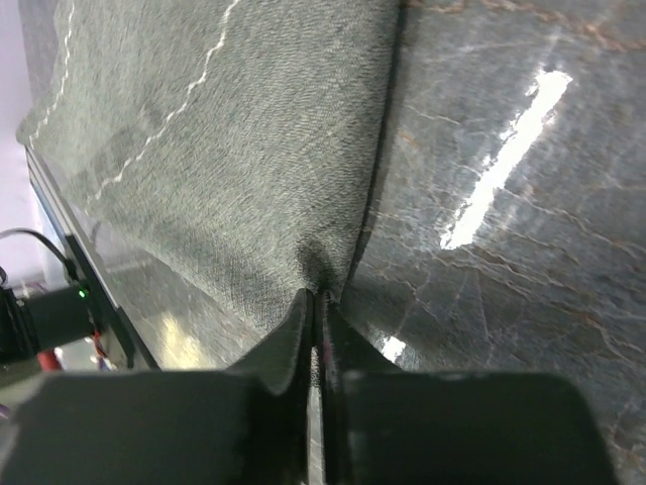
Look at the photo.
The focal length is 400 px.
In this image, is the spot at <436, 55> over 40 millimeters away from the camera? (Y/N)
Y
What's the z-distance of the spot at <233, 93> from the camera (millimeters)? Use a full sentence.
The distance between the lens and the spot at <233, 93> is 164 millimeters.
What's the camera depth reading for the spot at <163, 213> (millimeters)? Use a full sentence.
The spot at <163, 213> has a depth from the camera of 225 millimeters.
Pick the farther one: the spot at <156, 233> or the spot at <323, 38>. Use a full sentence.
Seen from the camera, of the spot at <156, 233> and the spot at <323, 38> the further one is the spot at <156, 233>.
